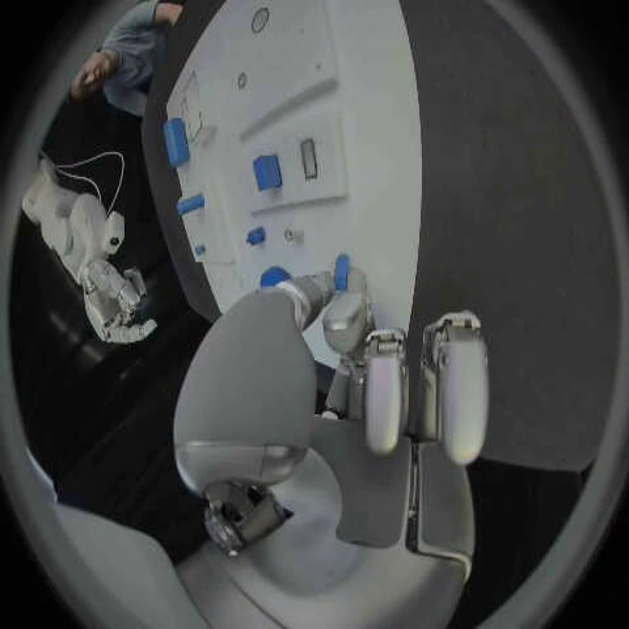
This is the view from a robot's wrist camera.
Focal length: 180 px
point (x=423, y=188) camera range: 0.092 m
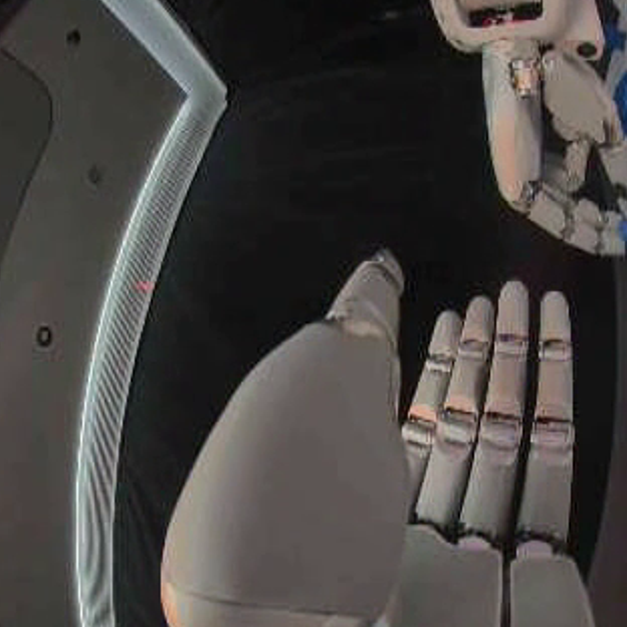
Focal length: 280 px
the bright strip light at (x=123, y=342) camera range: 1.152 m
